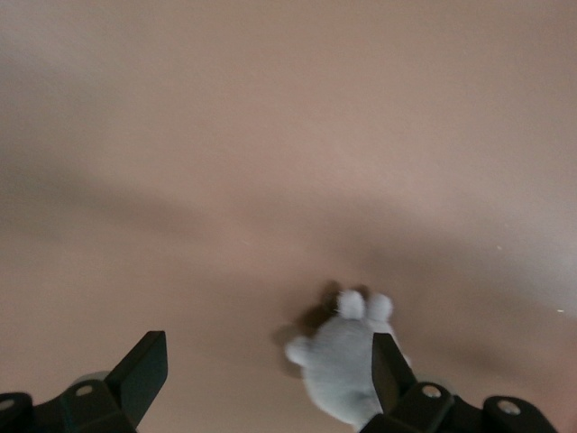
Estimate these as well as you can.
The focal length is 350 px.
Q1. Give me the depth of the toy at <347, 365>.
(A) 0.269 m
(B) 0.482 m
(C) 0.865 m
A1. A

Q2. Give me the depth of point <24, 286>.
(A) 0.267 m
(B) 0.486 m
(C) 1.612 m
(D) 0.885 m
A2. A

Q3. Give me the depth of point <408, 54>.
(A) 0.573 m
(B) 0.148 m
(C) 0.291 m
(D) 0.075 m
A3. C

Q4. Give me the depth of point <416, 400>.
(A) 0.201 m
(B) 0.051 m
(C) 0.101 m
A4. C

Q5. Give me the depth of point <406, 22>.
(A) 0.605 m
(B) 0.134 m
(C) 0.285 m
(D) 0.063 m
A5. C

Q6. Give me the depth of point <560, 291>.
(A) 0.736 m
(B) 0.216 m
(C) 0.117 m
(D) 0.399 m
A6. D

